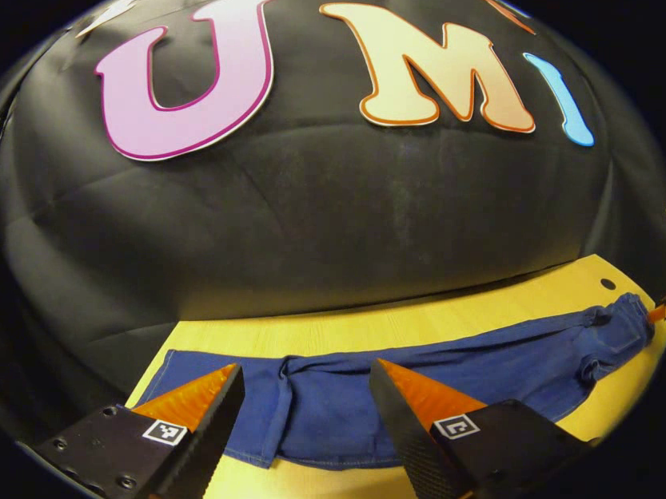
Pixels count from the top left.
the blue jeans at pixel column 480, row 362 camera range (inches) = 10.4
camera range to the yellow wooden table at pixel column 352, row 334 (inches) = 14.8
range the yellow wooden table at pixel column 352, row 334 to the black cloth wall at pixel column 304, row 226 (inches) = 7.9
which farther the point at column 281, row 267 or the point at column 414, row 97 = point at column 281, row 267
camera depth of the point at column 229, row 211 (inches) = 12.5
